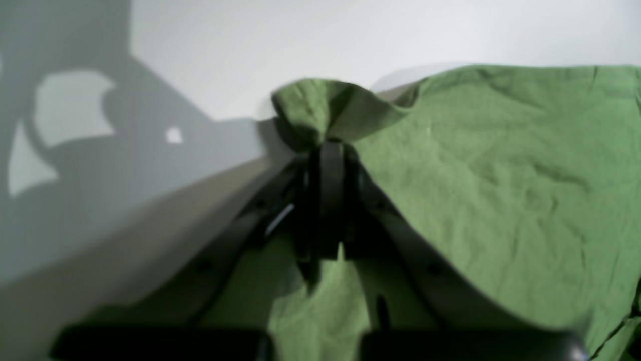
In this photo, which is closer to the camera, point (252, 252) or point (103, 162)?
point (252, 252)

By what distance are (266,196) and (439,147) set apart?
0.131 metres

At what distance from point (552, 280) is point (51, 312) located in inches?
13.33

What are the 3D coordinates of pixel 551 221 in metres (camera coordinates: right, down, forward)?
(0.190, 0.032, 0.227)

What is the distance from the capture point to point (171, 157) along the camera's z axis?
0.378ft

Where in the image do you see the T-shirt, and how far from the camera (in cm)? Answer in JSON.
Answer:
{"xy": [501, 176], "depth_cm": 20.1}

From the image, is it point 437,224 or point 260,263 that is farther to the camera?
point 437,224

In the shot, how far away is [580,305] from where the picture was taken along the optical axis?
258mm

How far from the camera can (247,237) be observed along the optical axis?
0.073m

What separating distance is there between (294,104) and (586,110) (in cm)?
26.5

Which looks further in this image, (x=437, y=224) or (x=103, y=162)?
(x=437, y=224)

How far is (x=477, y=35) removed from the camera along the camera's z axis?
0.564 ft

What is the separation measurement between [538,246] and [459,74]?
16.0cm

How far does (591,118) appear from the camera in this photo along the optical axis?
0.238 metres

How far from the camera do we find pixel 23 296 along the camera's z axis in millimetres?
107

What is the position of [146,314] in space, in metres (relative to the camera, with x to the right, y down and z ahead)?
(-0.034, 0.025, 0.051)

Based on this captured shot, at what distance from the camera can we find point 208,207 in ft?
0.417

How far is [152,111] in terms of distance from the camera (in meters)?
0.109
